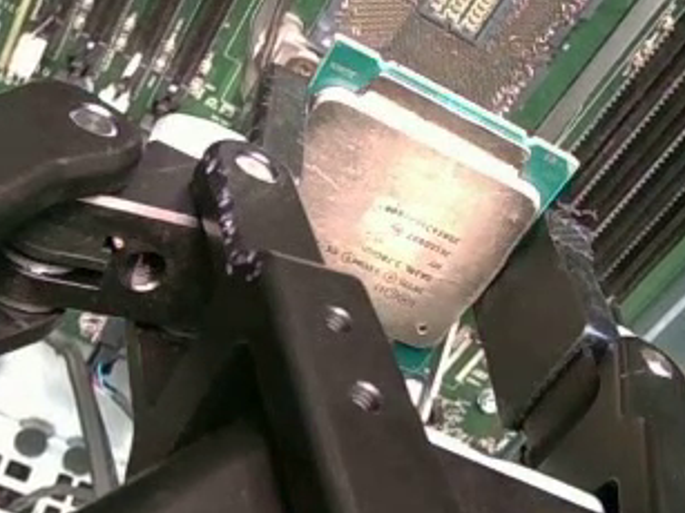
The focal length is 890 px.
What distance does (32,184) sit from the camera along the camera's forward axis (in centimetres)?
9.1

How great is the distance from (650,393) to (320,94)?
2.65 inches

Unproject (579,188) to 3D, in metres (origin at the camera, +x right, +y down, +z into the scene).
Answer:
(0.059, -0.017, 0.219)

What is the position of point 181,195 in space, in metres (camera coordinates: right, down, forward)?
(-0.020, -0.008, 0.113)

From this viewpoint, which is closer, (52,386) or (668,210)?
(668,210)

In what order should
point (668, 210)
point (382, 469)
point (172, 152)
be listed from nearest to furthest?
point (382, 469)
point (172, 152)
point (668, 210)

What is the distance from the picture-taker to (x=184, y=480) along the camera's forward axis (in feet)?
0.24

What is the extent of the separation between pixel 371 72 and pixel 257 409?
0.234 ft

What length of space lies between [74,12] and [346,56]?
83 millimetres

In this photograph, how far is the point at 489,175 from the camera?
143 mm

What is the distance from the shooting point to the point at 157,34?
198 millimetres

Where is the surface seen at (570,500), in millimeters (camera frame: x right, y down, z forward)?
(24, 26, 95)

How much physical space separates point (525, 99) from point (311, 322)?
135 millimetres

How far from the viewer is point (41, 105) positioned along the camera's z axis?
10.3cm

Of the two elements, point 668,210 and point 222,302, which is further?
point 668,210

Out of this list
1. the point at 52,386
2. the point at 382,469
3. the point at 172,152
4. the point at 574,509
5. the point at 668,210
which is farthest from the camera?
the point at 52,386

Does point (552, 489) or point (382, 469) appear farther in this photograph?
point (552, 489)

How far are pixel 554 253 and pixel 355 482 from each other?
80 mm

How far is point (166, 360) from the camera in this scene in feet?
0.37

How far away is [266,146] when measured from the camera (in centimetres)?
12.4

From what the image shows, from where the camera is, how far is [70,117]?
4.09 inches

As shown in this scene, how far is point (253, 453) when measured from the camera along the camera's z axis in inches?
3.05

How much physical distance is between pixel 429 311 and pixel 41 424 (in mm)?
184
